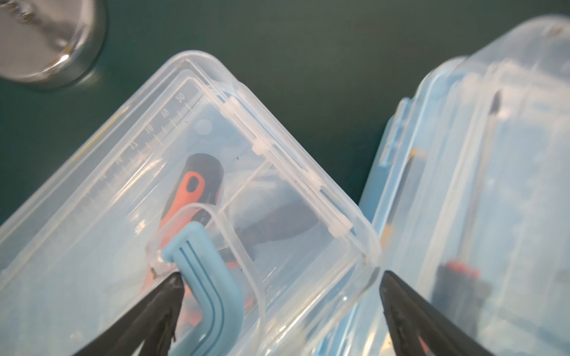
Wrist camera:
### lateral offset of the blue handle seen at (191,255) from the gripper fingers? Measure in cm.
4.4 centimeters left

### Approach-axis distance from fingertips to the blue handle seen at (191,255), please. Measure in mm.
about 6 millimeters

